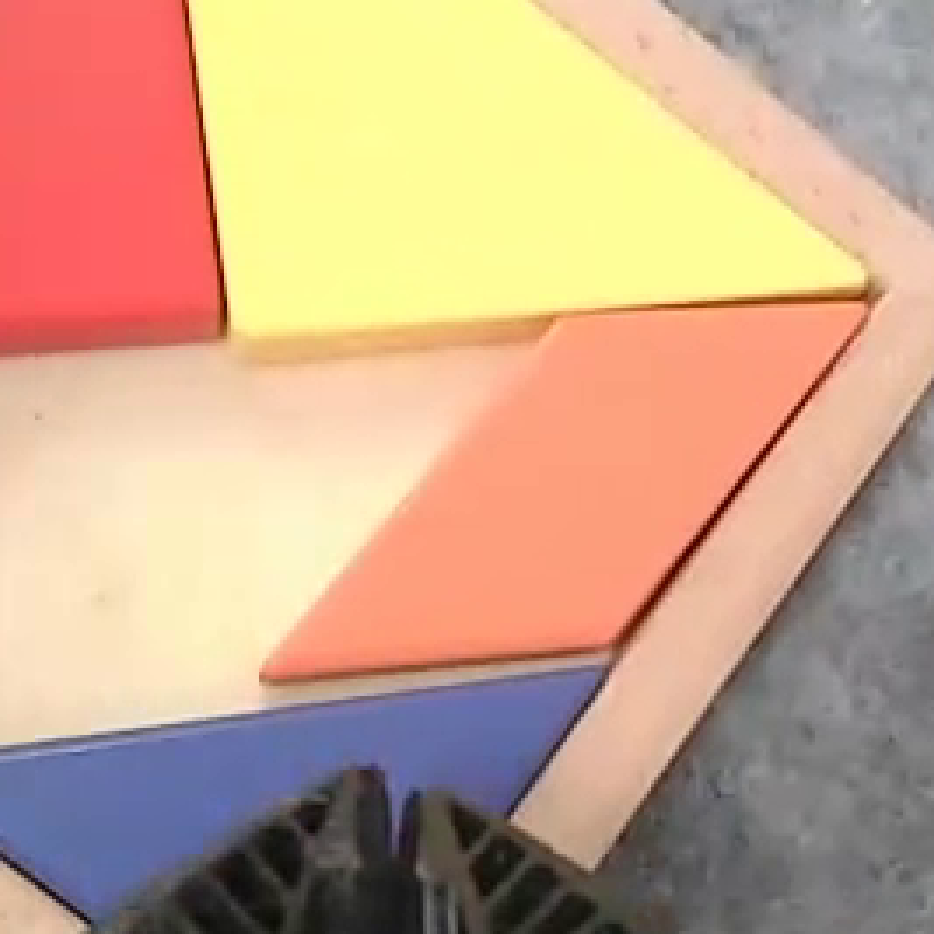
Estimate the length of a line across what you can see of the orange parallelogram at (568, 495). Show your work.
Actual span ≈ 2.5 cm
Edges: (475, 417), (665, 577)
Apparent span = √((665 − 475)² + (577 − 417)²) = 248 px
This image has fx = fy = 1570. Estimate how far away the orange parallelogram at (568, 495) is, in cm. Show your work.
Depth = focal length × actual span ÷ apparent span = 1570 × 2.5 ÷ 248 = 15.8 cm
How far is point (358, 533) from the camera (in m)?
0.162
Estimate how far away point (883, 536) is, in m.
0.178
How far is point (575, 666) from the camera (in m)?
0.159
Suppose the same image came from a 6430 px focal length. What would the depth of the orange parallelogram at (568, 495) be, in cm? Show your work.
Depth = focal length × actual span ÷ apparent span = 6430 × 2.5 ÷ 248 = 64.8 cm
